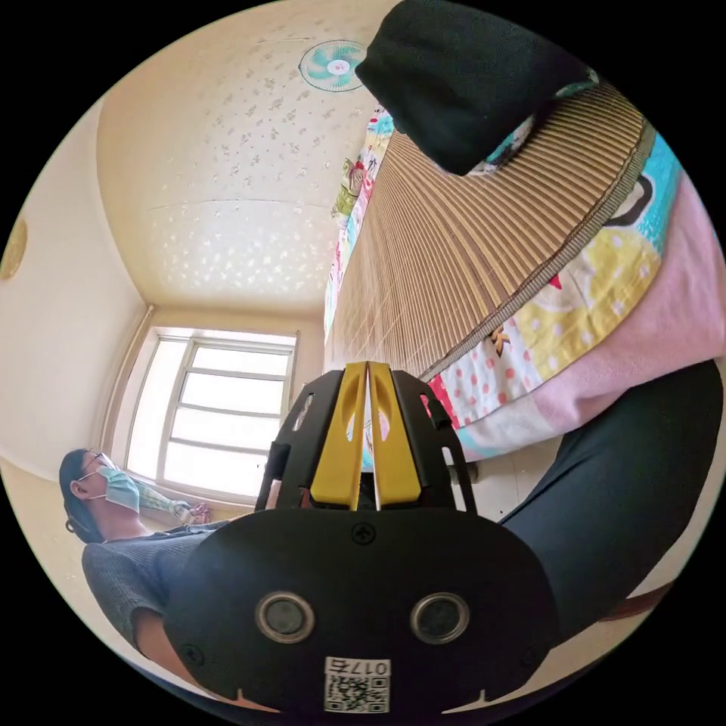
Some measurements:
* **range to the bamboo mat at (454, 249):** 0.2 m
